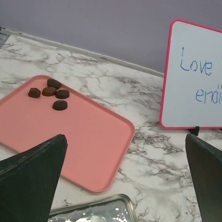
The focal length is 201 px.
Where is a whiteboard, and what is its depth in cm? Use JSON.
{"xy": [214, 78], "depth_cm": 61.7}
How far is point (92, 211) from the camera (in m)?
0.38
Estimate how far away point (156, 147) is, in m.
0.54
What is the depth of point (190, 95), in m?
0.59
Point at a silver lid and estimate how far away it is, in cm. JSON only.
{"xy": [94, 213], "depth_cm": 37.9}
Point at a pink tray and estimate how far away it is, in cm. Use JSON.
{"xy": [76, 134], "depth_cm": 47.3}
